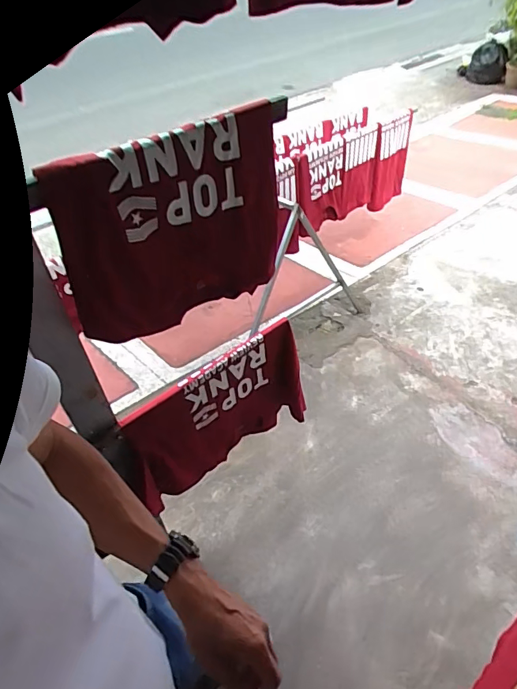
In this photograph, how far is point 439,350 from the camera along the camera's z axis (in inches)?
84.33

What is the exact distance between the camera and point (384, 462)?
168.1 cm

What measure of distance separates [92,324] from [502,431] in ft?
5.49

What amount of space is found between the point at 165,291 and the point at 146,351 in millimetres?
1436

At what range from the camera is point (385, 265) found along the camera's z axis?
2.63 metres

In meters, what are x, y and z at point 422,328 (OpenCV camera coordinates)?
(0.816, -0.082, 2.256)

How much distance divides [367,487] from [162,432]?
89.6 cm

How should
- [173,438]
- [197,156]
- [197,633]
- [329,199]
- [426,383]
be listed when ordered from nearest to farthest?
1. [197,633]
2. [197,156]
3. [173,438]
4. [426,383]
5. [329,199]

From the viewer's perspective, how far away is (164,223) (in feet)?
2.37

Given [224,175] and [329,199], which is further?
[329,199]

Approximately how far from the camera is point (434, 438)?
5.785 feet

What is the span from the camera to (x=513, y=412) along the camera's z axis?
1863 millimetres

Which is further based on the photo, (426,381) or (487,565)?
(426,381)

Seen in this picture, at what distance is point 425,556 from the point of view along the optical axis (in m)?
1.44

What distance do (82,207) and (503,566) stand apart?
1561 mm

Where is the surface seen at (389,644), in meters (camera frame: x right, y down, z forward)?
(0.374, 0.853, 1.292)

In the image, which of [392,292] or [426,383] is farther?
[392,292]

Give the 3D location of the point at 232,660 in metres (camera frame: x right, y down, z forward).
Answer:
(-0.028, 0.345, 0.496)

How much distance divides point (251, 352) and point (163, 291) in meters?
0.38

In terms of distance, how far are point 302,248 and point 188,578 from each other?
2248 millimetres

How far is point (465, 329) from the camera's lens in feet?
7.33

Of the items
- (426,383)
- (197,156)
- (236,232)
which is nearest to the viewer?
(197,156)

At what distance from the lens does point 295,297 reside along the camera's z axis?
256.8 cm
